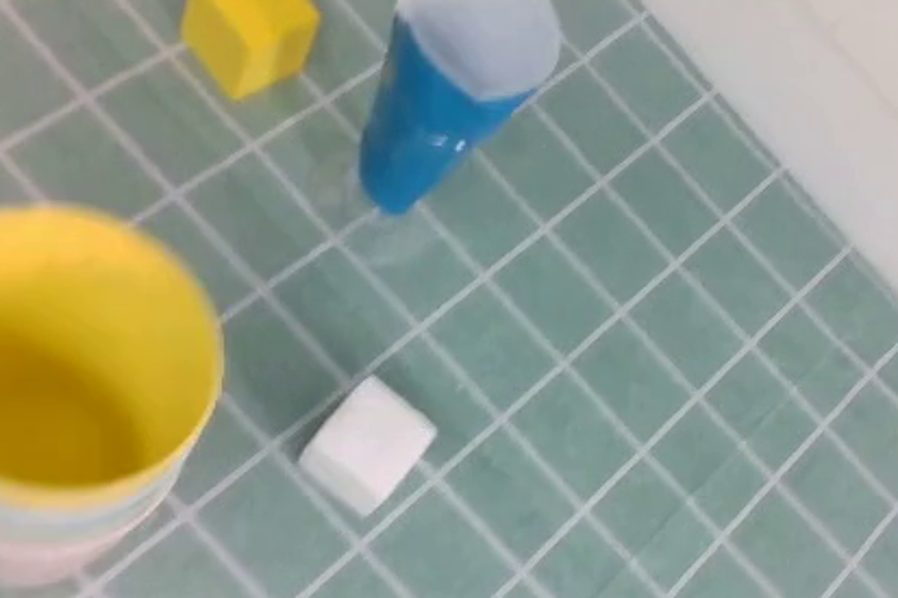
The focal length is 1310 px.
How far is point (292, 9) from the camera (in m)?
0.53
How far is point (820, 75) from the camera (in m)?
0.61
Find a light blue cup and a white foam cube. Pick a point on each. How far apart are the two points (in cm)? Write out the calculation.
Light blue cup: pixel (475, 38), depth ~ 44.9 cm
White foam cube: pixel (377, 435), depth ~ 47.8 cm
Offset across the image ~ 14.1 cm
Depth offset = 47.8 - 44.9 = 2.9 cm
Total distance = sqrt(offset across the image**2 + depth offset**2) = sqrt(14.1**2 + 2.9**2) = 14.4 cm
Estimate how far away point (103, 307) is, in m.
0.37
